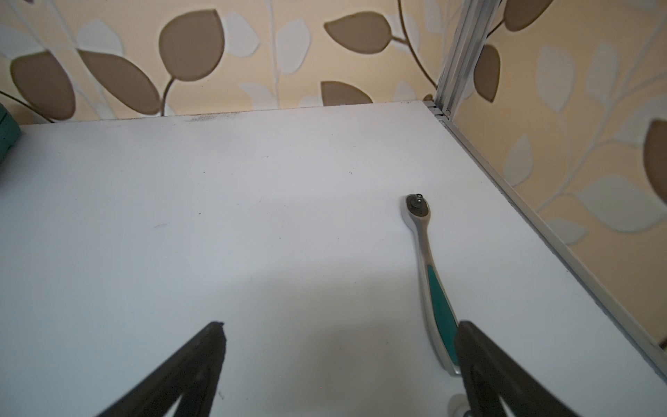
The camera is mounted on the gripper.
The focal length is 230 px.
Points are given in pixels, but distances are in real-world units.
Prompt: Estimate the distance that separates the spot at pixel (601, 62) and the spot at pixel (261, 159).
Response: Roughly 371 millimeters.

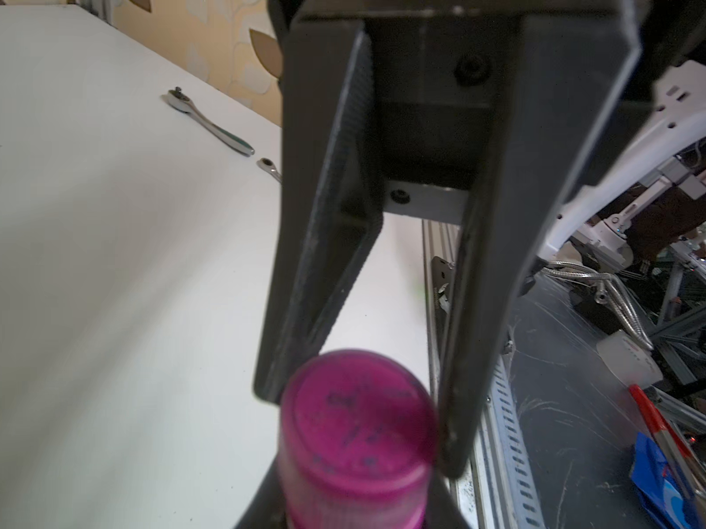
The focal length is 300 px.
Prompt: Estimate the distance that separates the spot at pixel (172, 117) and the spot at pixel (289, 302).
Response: Roughly 474 millimeters.

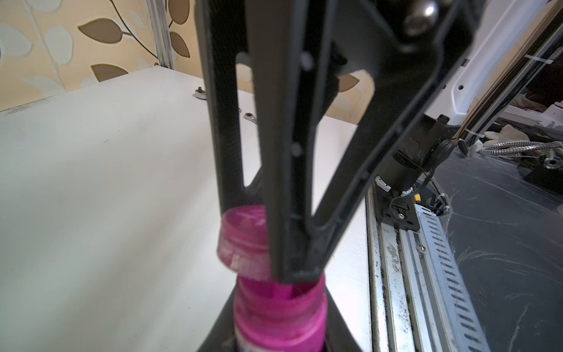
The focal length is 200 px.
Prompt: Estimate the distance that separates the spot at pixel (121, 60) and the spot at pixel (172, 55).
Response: Roughly 175 millimeters.

